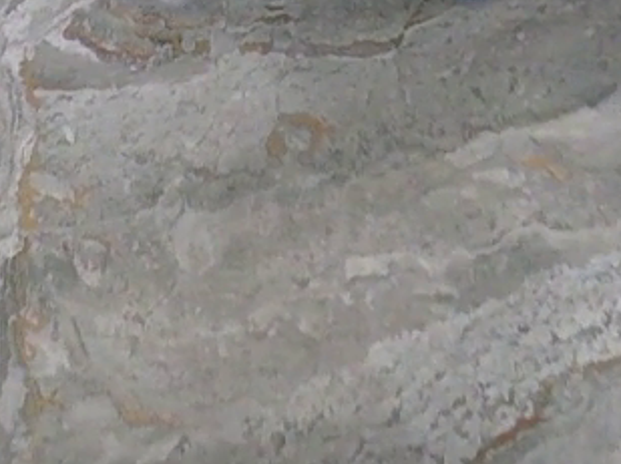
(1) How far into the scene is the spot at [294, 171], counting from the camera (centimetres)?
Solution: Roughly 19.4cm from the viewpoint.
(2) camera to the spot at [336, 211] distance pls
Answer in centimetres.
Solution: 19.1cm or so.
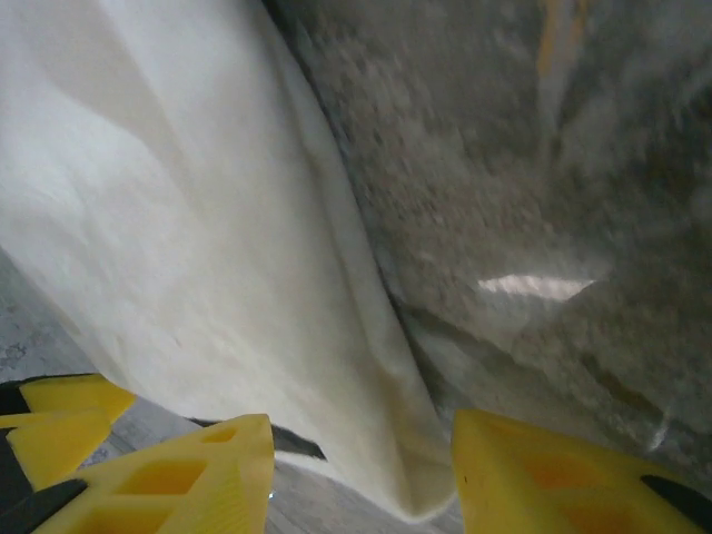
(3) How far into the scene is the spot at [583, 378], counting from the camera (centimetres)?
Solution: Roughly 7.7cm from the viewpoint.
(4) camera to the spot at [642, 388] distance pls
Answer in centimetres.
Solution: 7.1cm or so.
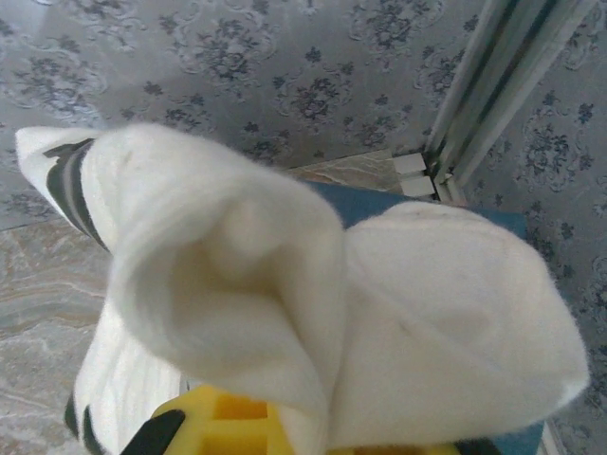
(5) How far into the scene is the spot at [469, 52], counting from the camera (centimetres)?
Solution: Roughly 28.4cm from the viewpoint.
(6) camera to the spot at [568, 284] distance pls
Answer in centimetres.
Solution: 27.6cm or so.
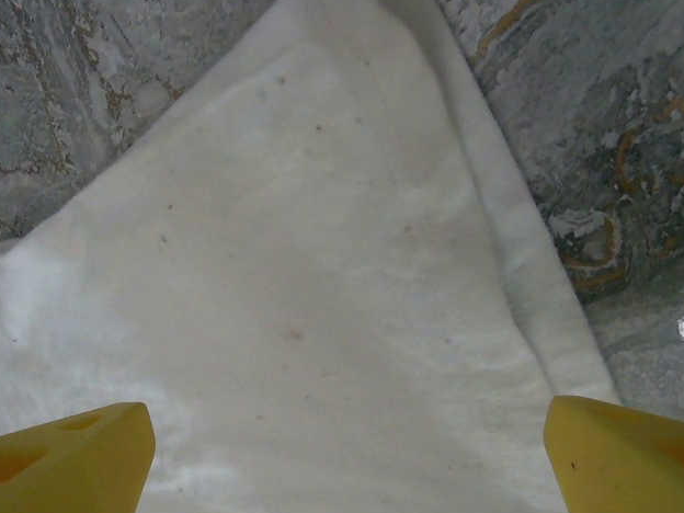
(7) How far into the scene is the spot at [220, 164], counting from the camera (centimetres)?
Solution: Roughly 13.4cm from the viewpoint.
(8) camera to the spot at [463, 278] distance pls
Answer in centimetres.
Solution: 11.6cm or so.
